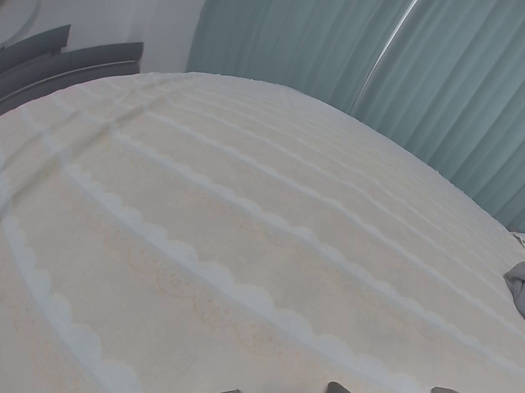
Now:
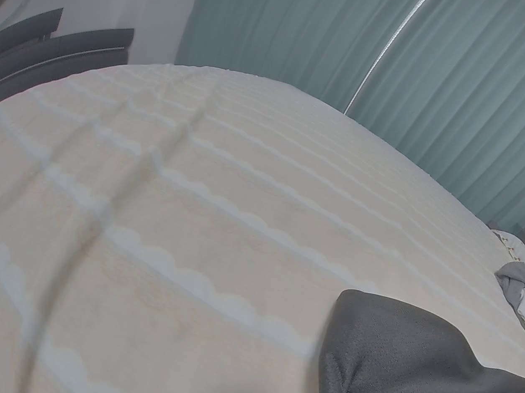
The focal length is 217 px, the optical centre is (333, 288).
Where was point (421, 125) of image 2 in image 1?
[429, 122]
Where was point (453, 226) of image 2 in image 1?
[451, 219]
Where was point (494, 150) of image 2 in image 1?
[510, 146]
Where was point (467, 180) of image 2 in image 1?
[482, 179]
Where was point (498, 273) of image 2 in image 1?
[508, 275]
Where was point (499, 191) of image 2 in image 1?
[518, 190]
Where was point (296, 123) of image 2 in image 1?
[258, 113]
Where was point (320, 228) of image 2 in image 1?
[189, 203]
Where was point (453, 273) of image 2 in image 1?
[424, 267]
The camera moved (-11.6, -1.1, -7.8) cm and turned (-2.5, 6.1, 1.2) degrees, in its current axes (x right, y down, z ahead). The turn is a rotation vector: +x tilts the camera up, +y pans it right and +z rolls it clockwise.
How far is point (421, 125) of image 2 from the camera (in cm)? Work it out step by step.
Same point in image 1: (429, 122)
Lens distortion: too large to triangulate
Estimated depth ≈ 113.5 cm
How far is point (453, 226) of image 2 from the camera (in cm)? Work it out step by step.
Same point in image 1: (451, 219)
Lens distortion: too large to triangulate
Estimated depth ≈ 55.0 cm
